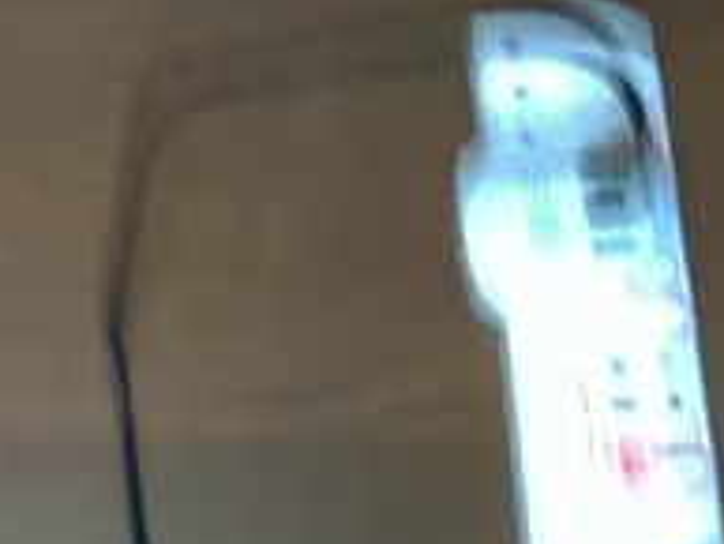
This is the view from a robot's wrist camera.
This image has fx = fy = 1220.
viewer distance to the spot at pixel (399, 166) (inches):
19.6
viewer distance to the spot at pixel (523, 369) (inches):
18.1
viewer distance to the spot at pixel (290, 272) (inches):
19.1
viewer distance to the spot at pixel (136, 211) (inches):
19.2
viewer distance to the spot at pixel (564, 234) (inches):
17.0
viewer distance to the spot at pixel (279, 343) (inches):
18.9
